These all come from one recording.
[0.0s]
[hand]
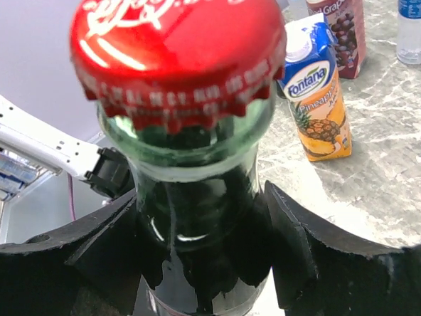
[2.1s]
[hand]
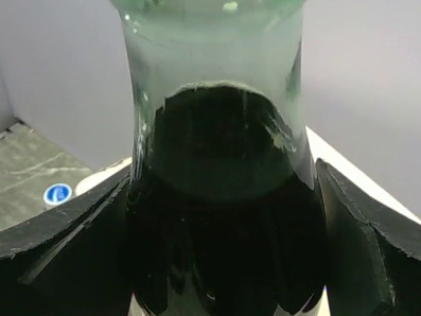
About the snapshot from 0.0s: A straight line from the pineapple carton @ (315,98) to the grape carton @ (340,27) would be 0.18 metres long.
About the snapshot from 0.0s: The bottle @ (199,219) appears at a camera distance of 0.09 metres.
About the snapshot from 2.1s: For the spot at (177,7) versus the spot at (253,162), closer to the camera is the spot at (177,7).
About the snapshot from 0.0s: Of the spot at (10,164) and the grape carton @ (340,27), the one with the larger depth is the spot at (10,164).
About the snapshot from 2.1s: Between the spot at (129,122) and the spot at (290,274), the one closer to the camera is the spot at (290,274).
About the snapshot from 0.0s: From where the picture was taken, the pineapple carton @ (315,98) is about 0.34 metres away.
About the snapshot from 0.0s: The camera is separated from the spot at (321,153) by 0.44 metres.
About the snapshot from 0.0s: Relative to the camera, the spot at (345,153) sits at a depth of 0.44 metres.
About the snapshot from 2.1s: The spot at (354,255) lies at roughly 0.09 metres from the camera.
